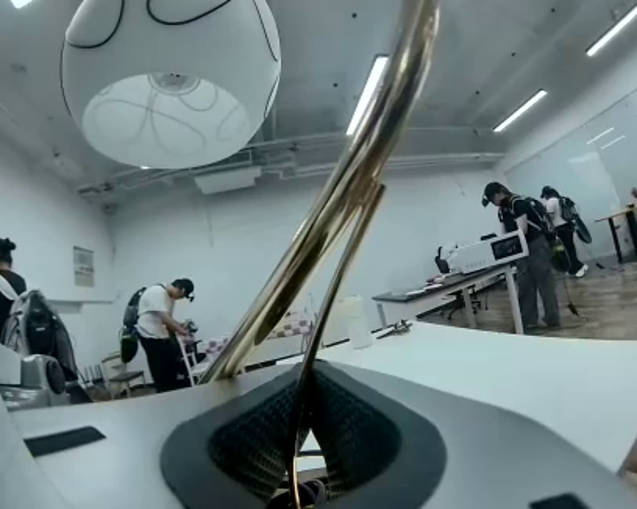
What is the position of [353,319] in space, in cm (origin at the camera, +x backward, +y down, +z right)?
(-80.9, 22.7, 12.2)

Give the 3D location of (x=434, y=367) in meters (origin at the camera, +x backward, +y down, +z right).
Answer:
(-0.524, 0.282, 0.286)

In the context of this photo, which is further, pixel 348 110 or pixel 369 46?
pixel 348 110

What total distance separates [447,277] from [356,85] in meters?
2.80

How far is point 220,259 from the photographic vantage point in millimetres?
3343

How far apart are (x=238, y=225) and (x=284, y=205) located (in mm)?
790

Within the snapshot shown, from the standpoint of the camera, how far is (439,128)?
11.092ft

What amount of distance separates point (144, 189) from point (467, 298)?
489.9 centimetres

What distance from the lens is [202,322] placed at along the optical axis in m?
3.16

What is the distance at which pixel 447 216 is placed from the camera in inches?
161.06

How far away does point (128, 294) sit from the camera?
3.01 m

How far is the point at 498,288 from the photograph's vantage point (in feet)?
12.43

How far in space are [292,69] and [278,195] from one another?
1.84m

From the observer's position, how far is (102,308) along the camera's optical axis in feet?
8.67

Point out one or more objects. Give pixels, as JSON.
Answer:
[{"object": "curved gold stem", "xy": [361, 135]}]

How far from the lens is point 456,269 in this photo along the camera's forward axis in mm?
1991

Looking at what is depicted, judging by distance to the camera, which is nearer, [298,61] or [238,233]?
[298,61]
